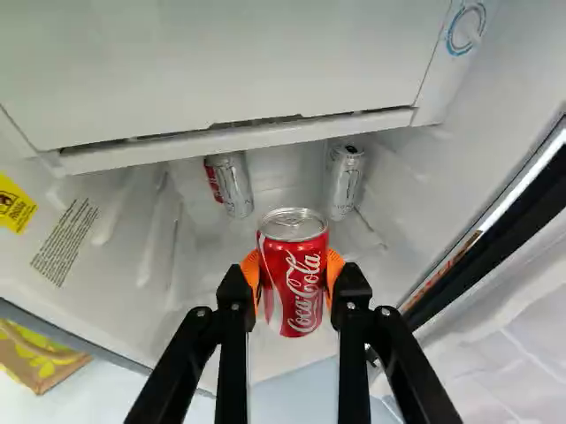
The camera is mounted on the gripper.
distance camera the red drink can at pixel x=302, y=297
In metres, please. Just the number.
0.170
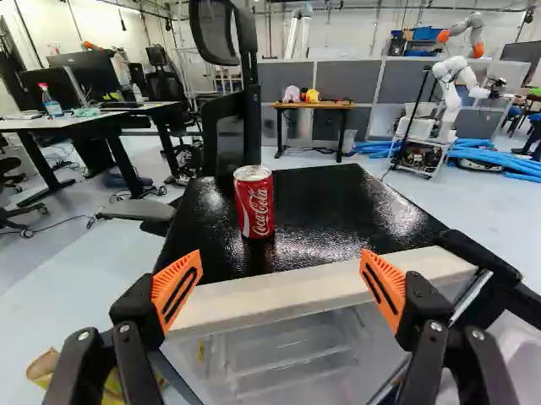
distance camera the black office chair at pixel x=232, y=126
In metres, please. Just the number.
0.671
